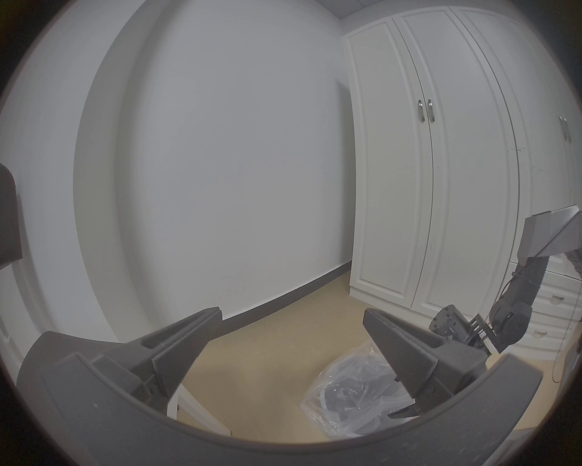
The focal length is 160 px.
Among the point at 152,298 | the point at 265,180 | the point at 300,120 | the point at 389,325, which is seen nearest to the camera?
the point at 389,325

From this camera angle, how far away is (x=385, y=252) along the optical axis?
0.741 metres

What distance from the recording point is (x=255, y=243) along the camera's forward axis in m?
0.722

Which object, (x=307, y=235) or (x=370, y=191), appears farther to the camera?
(x=307, y=235)

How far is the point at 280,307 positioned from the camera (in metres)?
0.876

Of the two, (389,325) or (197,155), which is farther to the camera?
(197,155)

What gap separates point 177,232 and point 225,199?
223 mm

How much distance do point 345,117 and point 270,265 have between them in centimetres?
120.6

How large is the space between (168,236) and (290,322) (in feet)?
2.324

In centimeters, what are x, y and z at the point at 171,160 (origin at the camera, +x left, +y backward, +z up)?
(42.2, -44.3, 25.9)

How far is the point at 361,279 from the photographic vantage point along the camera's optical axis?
883mm

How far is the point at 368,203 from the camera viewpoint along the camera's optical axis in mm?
781

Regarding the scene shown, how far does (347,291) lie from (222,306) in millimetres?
821

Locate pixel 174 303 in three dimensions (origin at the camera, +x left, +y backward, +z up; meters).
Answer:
(0.468, -0.517, -0.283)

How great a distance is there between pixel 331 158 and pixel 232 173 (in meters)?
0.680

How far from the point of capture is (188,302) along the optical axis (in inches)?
21.78

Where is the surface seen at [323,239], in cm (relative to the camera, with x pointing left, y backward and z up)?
(-22.3, -103.0, -3.6)

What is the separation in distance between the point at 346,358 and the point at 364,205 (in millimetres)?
721

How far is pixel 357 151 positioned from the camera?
0.764 m

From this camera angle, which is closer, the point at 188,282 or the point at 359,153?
the point at 188,282

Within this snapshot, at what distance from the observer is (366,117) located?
682mm

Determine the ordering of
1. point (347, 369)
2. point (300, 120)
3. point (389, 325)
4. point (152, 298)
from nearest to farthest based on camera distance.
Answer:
point (389, 325) → point (347, 369) → point (152, 298) → point (300, 120)

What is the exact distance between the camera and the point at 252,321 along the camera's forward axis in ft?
2.512
